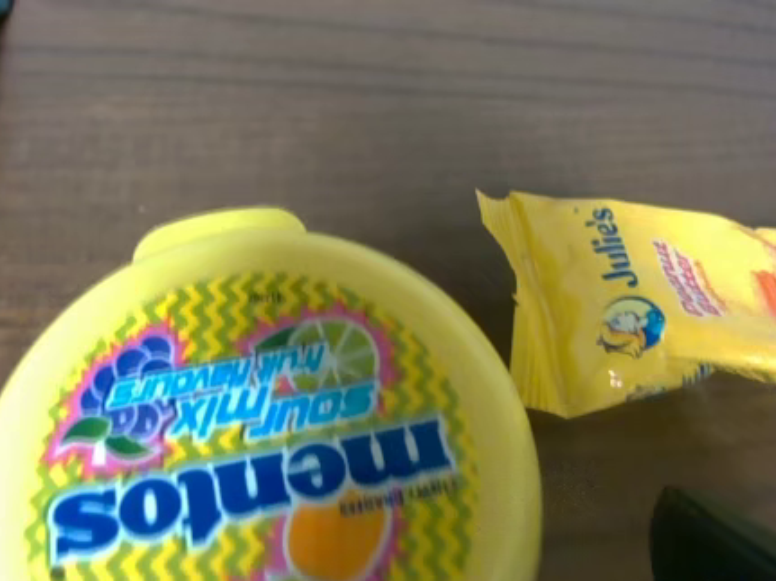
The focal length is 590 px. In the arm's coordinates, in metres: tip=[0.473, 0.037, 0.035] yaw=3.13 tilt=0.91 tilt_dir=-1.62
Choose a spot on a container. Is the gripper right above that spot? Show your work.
Container: pixel (254, 468)
Going straight down, the gripper lands at: (358, 535)
Error right in the picture ≈ -0.012 m
Error up in the picture ≈ 0.001 m
Picture right, in the arm's axes = (cos(yaw), sin(yaw)) = (cos(3.13), sin(3.13)) = (-1.000, 0.012)
Picture up, in the arm's axes = (-sin(yaw), cos(yaw)) = (-0.012, -1.000)
Move = error right × picture right + error up × picture up = -0.012 × (-1.000, 0.012) + 0.001 × (-0.012, -1.000) = (0.012, -0.001) m
Goal = tip + move = (0.473, 0.037) + (0.012, -0.001) = (0.485, 0.036) m
Length of the move = √(0.012² + (-0.001)²) = 0.012 m
Lined up (within 0.02 m)? 0.012 < 0.02, so yes
